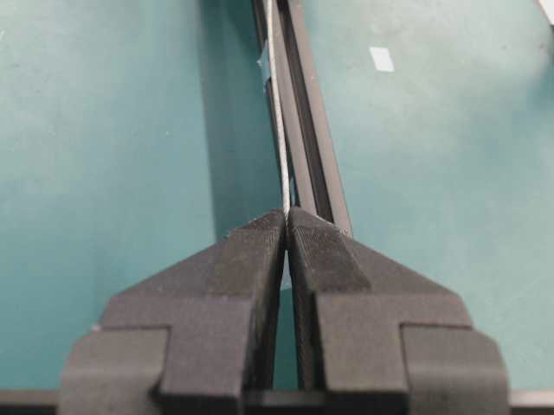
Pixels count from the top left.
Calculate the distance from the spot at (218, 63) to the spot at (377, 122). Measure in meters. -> 0.090 meters
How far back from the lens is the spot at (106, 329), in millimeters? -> 64 millimeters
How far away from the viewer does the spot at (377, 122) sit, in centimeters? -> 29.3 centimeters
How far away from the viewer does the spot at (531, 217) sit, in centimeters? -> 28.3 centimeters
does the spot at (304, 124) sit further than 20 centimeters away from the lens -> yes
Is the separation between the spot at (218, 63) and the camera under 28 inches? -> yes
